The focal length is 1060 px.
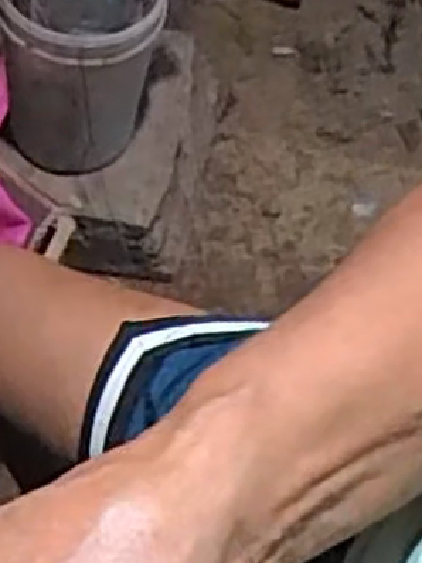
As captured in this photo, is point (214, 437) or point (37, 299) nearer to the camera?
point (214, 437)

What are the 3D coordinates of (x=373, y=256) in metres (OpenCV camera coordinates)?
(0.049, -0.008, 0.326)

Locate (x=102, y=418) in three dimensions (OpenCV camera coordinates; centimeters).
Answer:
(-5.3, 6.6, 52.2)

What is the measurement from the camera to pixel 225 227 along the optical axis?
1.22m

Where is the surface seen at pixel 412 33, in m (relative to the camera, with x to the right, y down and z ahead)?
(0.281, -0.346, 1.475)

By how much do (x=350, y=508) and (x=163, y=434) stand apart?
0.215 feet

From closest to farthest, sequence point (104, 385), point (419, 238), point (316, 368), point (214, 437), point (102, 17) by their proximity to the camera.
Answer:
point (214, 437)
point (316, 368)
point (419, 238)
point (104, 385)
point (102, 17)

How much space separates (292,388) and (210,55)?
111.7cm

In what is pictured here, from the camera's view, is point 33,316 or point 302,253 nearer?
point 33,316

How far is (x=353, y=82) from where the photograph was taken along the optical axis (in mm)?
1427

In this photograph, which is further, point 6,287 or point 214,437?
point 6,287

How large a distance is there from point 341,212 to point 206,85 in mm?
229

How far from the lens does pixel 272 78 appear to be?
139.8 centimetres

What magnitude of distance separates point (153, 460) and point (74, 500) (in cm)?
2.2

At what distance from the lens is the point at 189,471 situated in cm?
24.4

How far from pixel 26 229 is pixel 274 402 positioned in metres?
0.60

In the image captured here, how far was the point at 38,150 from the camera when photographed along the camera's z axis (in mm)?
1093

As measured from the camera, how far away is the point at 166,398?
51.5 centimetres

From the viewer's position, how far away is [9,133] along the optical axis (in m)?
1.08

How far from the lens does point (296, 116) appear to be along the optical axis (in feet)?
4.48

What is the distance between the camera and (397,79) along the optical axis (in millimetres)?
1432

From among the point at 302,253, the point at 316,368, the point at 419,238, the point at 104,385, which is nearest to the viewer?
the point at 316,368

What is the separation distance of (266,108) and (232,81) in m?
0.06
